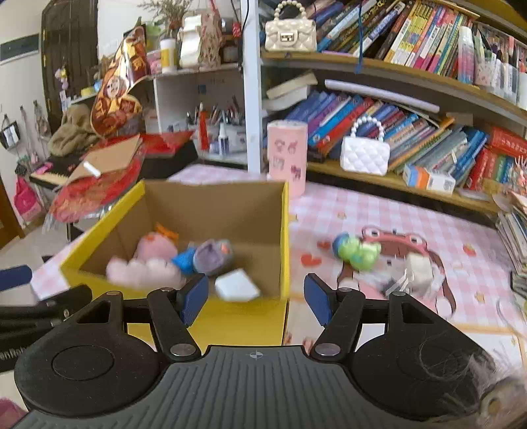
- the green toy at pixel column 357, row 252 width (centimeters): 4.3
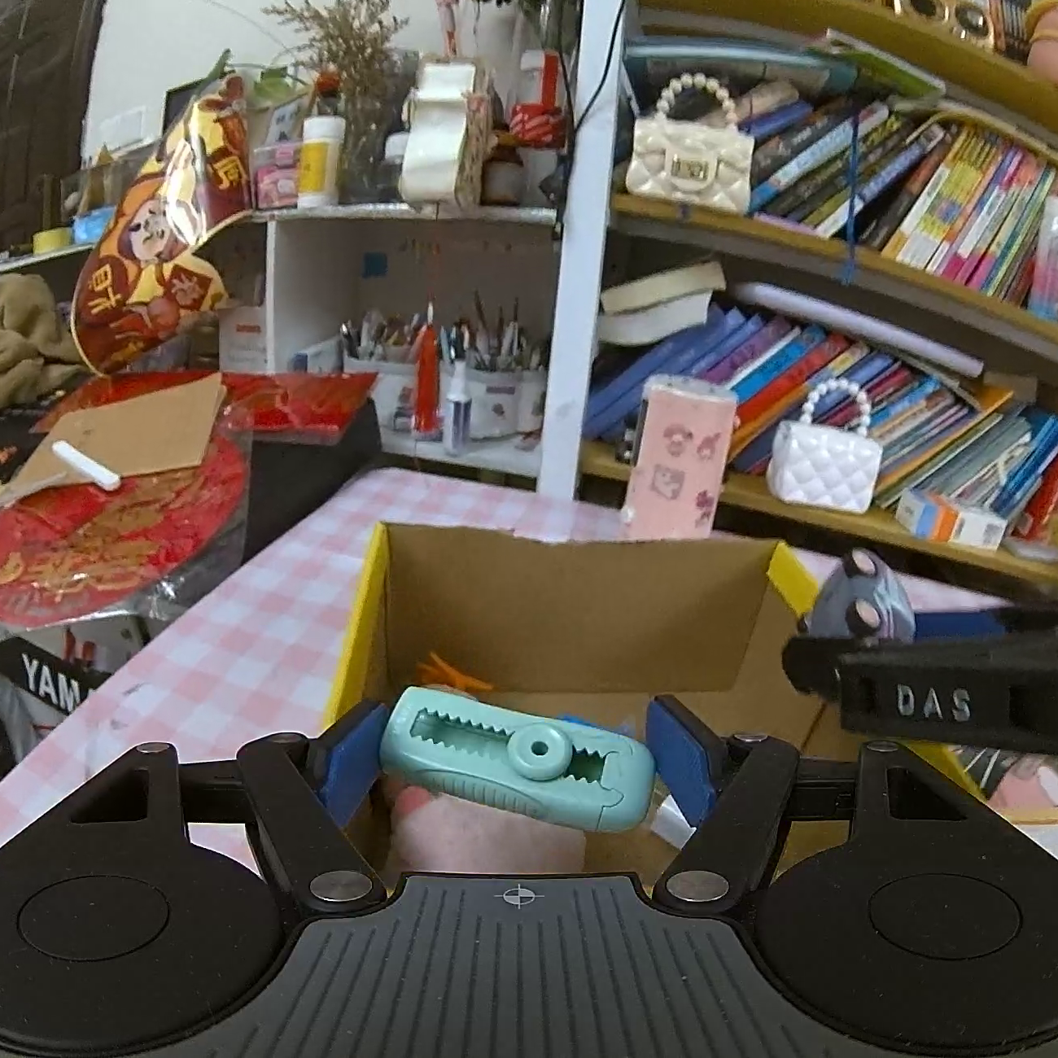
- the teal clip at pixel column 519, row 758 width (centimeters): 2.2
